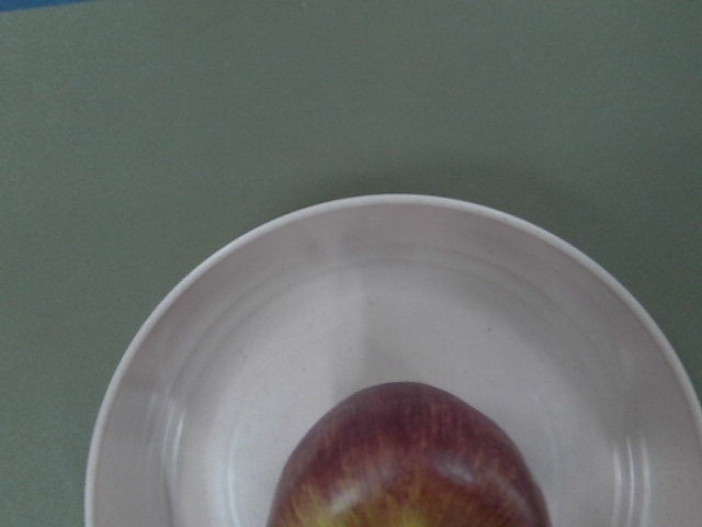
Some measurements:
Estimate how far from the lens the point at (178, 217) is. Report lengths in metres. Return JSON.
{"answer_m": 0.193}
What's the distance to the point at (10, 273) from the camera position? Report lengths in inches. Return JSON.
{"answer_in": 7.7}
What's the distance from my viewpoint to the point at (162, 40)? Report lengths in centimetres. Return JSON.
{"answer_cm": 19.3}
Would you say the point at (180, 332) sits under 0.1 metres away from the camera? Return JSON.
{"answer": false}
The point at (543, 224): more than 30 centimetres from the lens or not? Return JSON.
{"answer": false}
